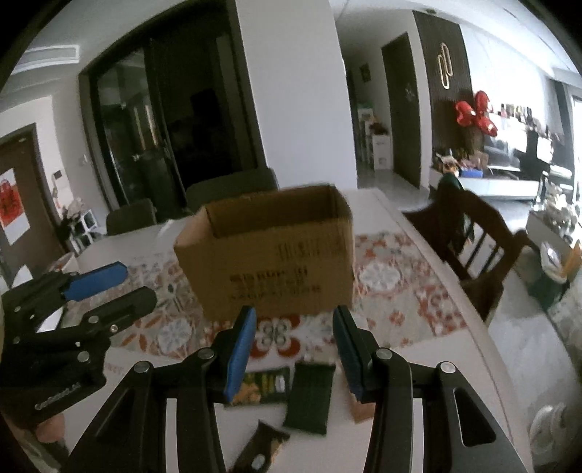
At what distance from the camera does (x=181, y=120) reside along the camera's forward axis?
52.73 inches

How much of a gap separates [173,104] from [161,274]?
150.3 centimetres

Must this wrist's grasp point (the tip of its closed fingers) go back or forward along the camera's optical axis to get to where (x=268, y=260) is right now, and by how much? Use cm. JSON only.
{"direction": "forward", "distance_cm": 14.2}

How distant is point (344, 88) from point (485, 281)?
53.00 inches

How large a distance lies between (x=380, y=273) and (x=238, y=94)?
4.918ft

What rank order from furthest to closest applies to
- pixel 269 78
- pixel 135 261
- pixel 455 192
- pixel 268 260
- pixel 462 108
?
pixel 462 108 → pixel 269 78 → pixel 135 261 → pixel 455 192 → pixel 268 260

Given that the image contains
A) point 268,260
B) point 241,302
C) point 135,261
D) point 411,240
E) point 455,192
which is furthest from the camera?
point 135,261

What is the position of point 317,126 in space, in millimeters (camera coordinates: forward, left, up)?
(1276, -146, 797)

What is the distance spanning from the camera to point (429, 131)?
6.251 feet

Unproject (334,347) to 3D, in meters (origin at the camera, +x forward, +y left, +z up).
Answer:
(0.278, -0.054, -0.130)

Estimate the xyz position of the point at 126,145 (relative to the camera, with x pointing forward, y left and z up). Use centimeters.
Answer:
(135.6, 144.1, 90.0)

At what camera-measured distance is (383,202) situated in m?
0.625

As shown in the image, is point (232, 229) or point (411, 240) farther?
point (411, 240)

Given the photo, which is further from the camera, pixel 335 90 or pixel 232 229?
pixel 335 90

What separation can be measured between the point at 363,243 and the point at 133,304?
438 millimetres

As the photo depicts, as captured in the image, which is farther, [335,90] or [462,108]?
[462,108]

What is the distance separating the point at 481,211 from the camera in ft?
1.359

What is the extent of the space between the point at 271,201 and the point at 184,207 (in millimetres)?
1597

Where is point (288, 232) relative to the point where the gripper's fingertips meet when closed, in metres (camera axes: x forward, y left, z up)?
(0.120, 0.007, 0.057)

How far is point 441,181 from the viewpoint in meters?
0.559

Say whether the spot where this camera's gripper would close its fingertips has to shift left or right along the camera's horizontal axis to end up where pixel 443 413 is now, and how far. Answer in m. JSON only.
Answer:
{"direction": "right", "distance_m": 0.047}

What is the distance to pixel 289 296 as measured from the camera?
12.10 inches

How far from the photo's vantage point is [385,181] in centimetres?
292.5

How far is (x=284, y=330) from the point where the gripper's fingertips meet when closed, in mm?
205

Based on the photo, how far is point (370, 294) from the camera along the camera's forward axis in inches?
13.65

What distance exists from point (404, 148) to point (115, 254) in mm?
3365

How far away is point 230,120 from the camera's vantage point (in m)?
1.394
